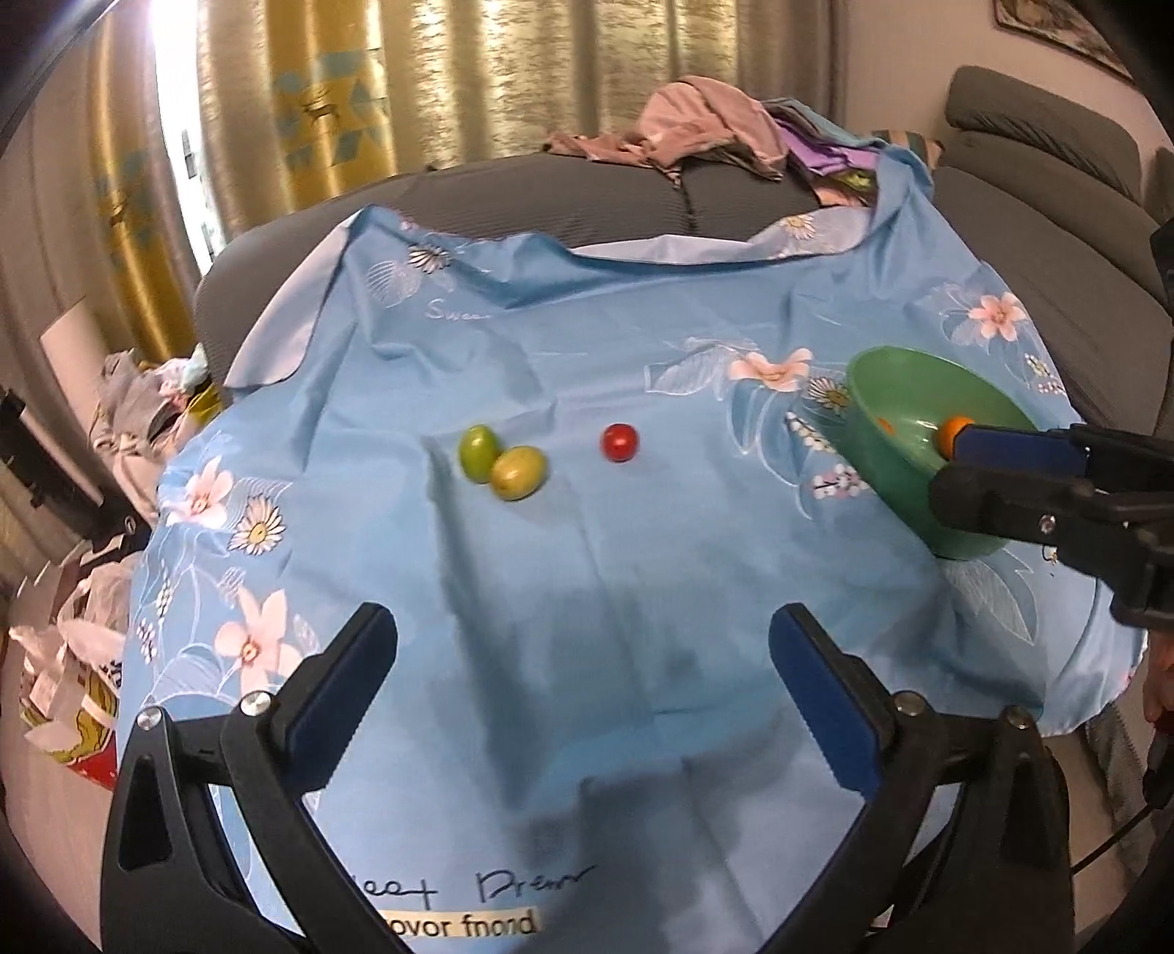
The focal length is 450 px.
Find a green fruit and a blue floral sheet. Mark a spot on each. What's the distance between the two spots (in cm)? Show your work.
Green fruit: pixel (478, 448), depth: about 31.8 cm
Blue floral sheet: pixel (585, 759), depth: about 18.2 cm
Offset in the image plane: about 17.2 cm
Depth offset = 31.8 - 18.2 = 13.6 cm
Total distance = sqrt(offset in the image plane^2 + depth offset^2) = sqrt(17.2^2 + 13.6^2) = 21.9 cm
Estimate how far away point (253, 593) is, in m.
0.251
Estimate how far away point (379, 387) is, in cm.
43.5
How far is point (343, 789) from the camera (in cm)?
17.1
